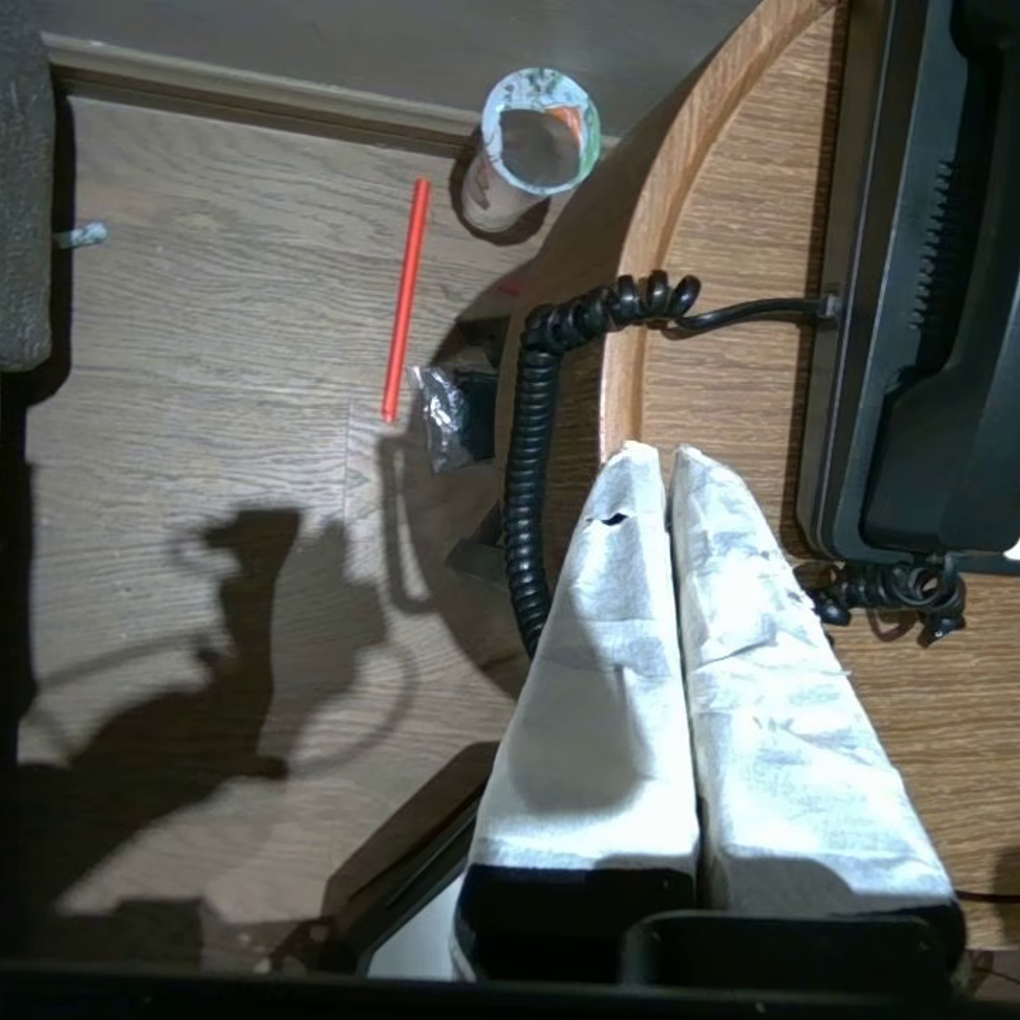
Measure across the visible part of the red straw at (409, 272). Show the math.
Actual size ≈ 24.2 cm
Edge pixels: (387, 421), (424, 179)
Apparent size = √((424 − 387)² + (421 − 179)²) = 245 px
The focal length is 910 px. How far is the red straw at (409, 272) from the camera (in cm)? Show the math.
Distance = focal length × actual size / apparent size = 910 × 24.2 / 245 = 89.9 cm
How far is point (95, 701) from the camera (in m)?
0.808
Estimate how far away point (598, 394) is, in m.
0.291
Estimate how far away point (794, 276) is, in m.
0.314
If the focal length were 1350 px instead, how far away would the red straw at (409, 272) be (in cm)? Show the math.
Distance = focal length × actual size / apparent size = 1350 × 24.2 / 245 = 133.3 cm
